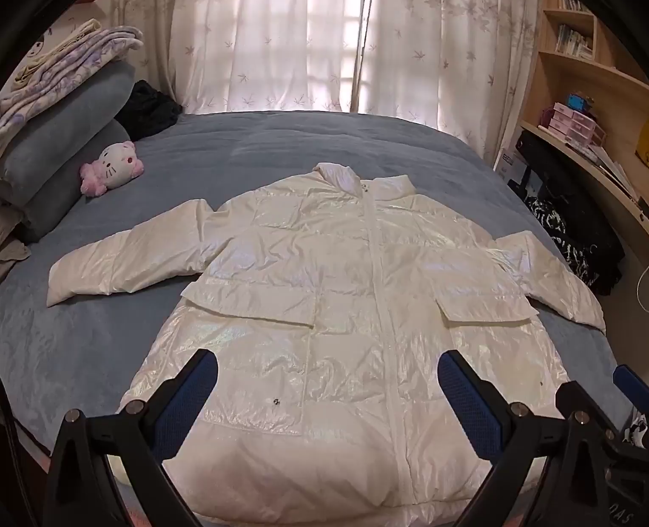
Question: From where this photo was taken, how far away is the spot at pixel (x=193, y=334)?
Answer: The distance from the camera to the spot at pixel (x=193, y=334) is 28.2 cm.

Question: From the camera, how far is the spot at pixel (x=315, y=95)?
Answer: Relative to the camera, the spot at pixel (x=315, y=95) sits at a depth of 120.3 cm.

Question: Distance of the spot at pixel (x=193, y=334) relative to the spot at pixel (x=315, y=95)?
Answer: A string stretched from the spot at pixel (x=315, y=95) to the spot at pixel (x=193, y=334) would measure 136.0 cm.

